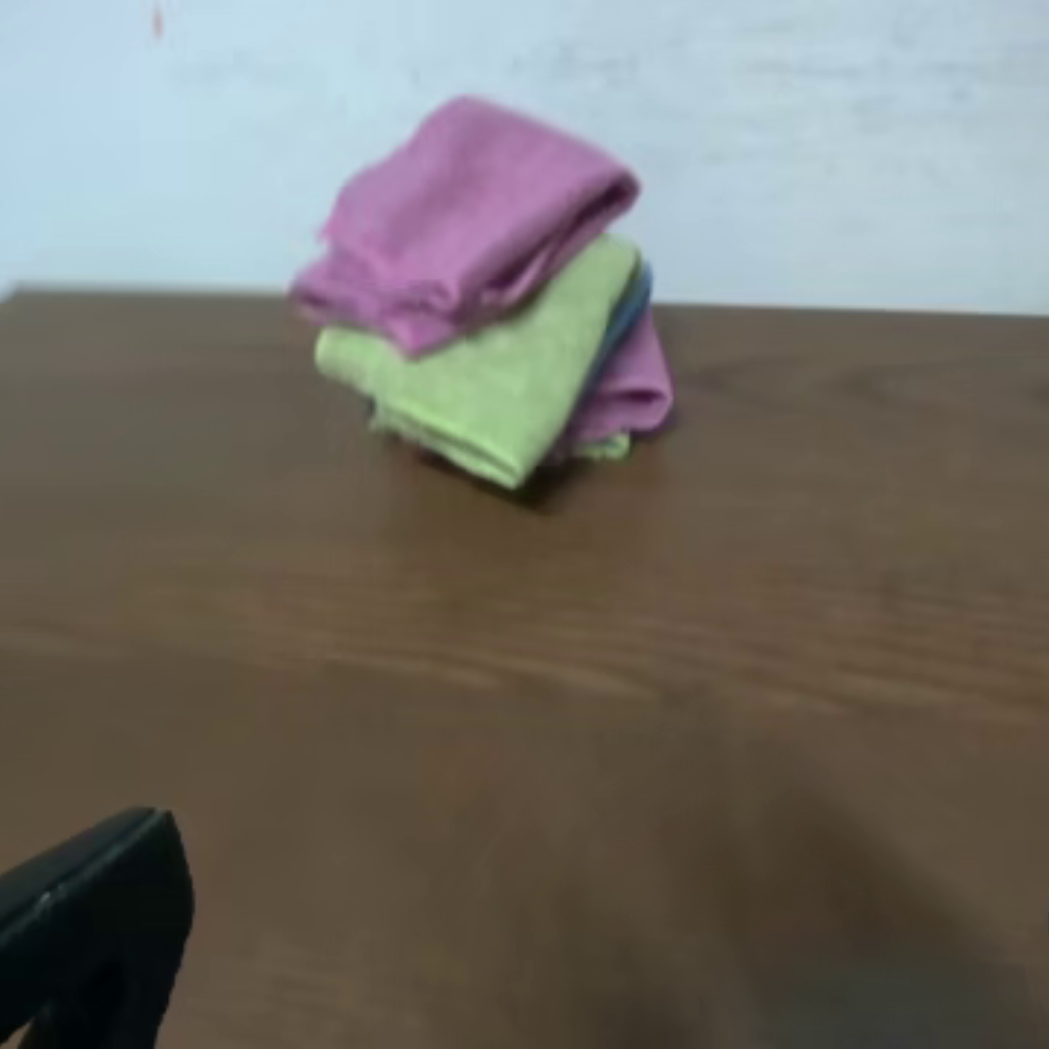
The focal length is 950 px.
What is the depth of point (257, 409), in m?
0.558
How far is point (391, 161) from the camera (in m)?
0.466
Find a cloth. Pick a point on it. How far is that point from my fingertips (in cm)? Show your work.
Where the fingertips would meet: pixel (604, 860), depth ≈ 9.5 cm
Cloth: pixel (467, 217), depth ≈ 44.8 cm
Ahead = object depth − fingertip depth = 44.8 − 9.5 = 35.3 cm
Right of the fingertips ≈ -6.8 cm
Down from the fingertips ≈ -18.0 cm
Straight-line distance = √(ahead² + right² + down²) = √(35.3² + (-6.8)² + (-18.0)²) = 40.2 cm
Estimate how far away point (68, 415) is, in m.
0.559
